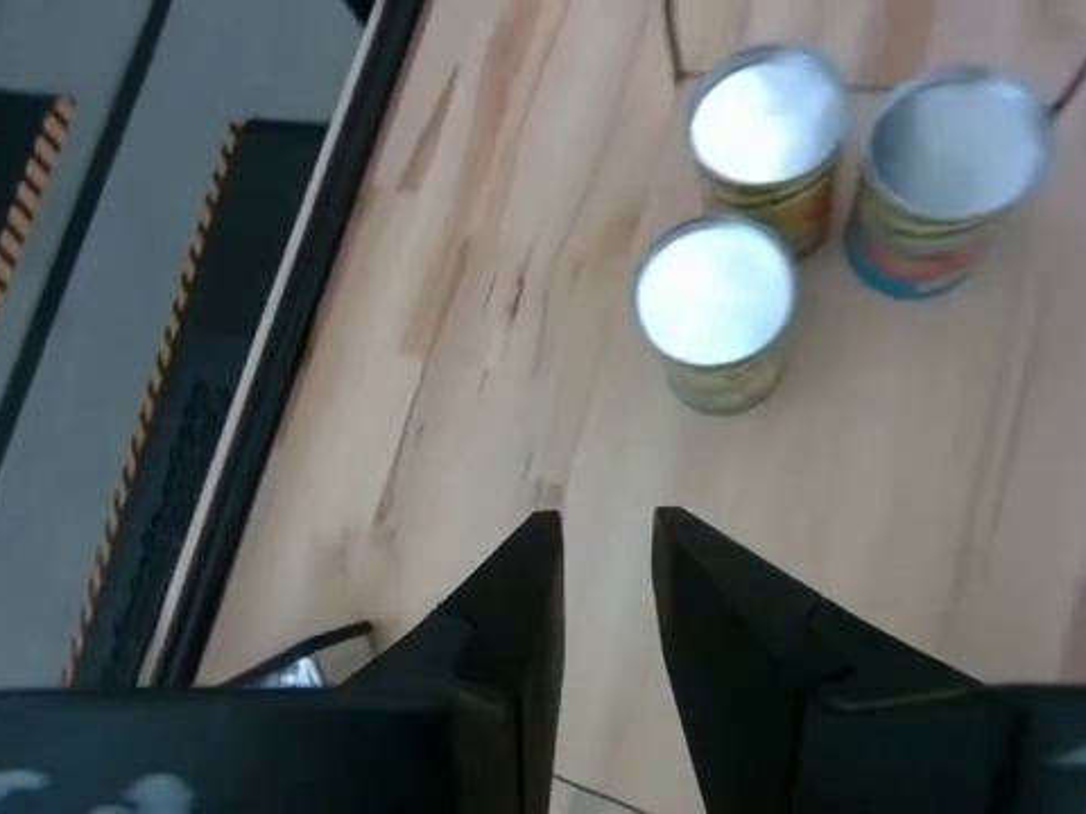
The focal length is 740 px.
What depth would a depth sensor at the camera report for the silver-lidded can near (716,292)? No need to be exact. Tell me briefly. 0.31 m.
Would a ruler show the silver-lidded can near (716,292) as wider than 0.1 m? No
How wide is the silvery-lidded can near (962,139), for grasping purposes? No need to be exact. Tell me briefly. roughly 0.06 m
